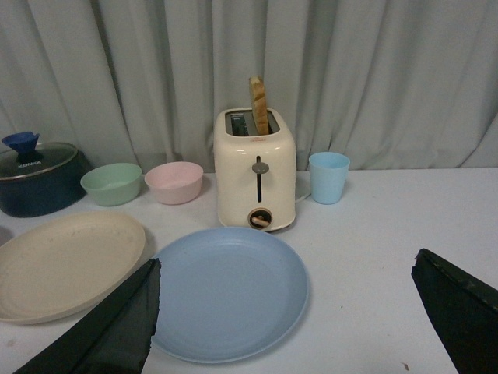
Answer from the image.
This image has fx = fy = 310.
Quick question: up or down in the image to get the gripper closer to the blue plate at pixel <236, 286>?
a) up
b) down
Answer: b
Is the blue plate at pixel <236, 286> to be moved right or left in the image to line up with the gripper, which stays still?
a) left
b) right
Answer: b
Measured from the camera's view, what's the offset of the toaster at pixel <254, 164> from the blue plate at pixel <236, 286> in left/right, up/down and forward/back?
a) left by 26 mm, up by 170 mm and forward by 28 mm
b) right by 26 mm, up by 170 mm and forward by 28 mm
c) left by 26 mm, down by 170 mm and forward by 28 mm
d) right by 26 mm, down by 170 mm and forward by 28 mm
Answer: b
